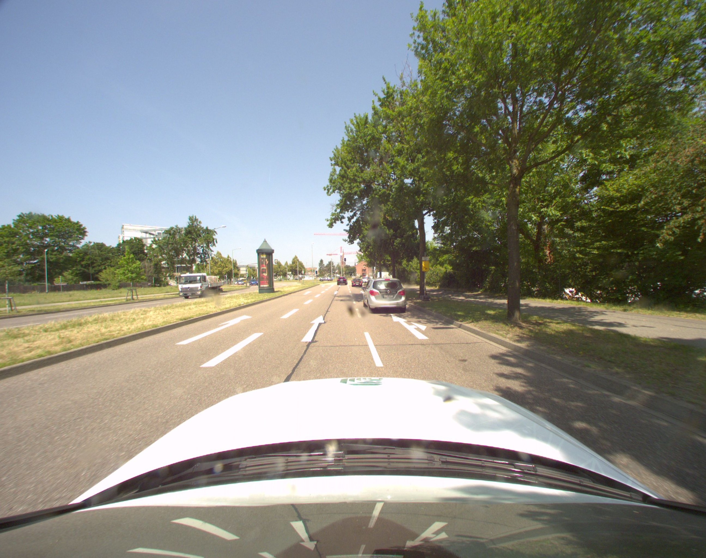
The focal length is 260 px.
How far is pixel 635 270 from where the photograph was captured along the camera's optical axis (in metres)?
11.1

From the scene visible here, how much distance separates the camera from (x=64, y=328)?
24.6 ft

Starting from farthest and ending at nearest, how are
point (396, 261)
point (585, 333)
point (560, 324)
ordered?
point (396, 261) > point (560, 324) > point (585, 333)

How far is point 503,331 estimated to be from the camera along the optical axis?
6584mm

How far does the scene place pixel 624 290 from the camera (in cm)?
1087

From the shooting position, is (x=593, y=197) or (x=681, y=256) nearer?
(x=681, y=256)

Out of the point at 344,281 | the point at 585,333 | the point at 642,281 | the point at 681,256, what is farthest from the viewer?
the point at 344,281

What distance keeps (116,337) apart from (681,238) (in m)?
18.0

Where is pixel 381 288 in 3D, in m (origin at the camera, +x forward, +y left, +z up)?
(11.10, -0.99, -0.48)

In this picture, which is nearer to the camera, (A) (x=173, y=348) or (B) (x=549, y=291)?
(A) (x=173, y=348)

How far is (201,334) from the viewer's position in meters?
7.47

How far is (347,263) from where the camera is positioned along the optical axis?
62378 mm

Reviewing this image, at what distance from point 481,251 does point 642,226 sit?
9582 mm

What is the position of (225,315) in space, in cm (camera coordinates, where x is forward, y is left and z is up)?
(1142, 573, -161)

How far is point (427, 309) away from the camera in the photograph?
11702 mm

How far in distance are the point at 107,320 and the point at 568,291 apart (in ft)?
65.6

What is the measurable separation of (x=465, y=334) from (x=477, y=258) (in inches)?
578

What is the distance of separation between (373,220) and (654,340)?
17488mm

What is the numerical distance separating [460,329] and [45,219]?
98.9 meters

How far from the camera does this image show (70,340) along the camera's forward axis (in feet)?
19.1

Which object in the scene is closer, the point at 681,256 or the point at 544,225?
the point at 681,256

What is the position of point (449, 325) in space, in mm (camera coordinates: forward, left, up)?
(8381, -2887, -1517)

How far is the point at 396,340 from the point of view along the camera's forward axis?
6584 mm
